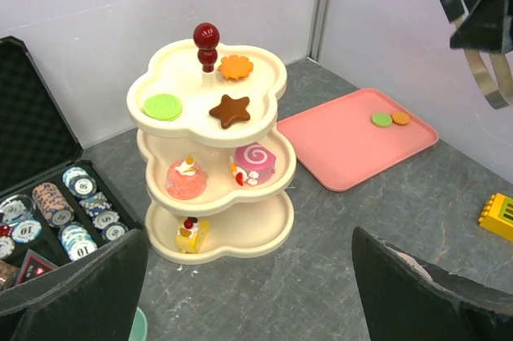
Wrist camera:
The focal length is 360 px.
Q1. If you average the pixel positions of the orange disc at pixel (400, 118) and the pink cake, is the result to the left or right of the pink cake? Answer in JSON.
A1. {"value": "right"}

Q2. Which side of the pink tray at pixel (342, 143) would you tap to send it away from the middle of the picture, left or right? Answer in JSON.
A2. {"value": "left"}

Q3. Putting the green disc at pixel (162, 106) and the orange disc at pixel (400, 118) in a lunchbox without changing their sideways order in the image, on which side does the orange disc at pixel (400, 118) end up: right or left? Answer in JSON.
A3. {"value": "right"}

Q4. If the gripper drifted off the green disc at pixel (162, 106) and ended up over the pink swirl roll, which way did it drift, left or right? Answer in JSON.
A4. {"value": "right"}

